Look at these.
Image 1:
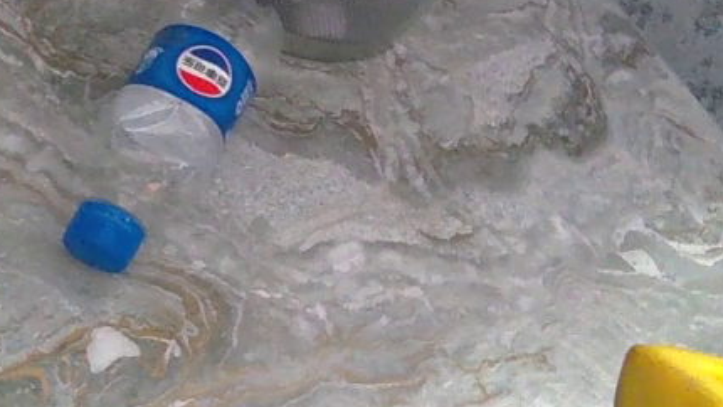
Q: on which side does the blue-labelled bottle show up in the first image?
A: left
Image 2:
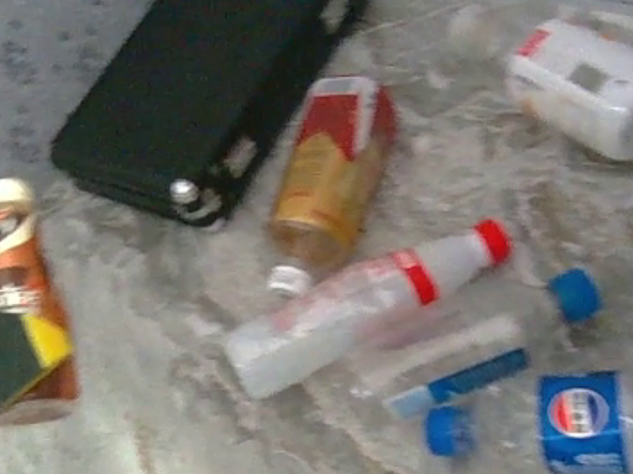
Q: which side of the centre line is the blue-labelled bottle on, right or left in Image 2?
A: right
